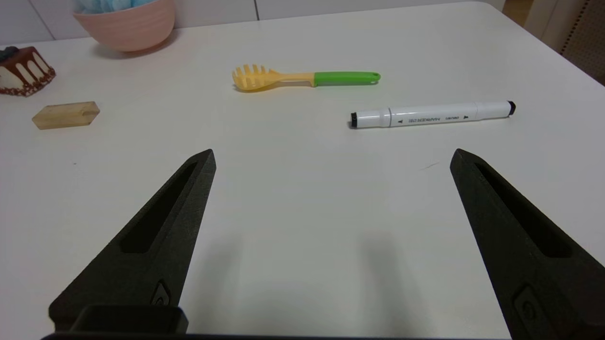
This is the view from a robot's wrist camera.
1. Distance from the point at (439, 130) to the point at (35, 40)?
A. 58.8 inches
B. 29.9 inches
B
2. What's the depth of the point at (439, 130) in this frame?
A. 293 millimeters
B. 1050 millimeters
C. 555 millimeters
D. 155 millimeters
A
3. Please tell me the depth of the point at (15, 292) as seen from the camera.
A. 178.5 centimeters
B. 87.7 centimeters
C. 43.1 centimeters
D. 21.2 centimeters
D
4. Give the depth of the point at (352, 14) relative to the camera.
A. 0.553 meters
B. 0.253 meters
A
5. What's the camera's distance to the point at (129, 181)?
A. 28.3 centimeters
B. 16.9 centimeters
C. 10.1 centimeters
A
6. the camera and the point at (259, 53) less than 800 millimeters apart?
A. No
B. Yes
B
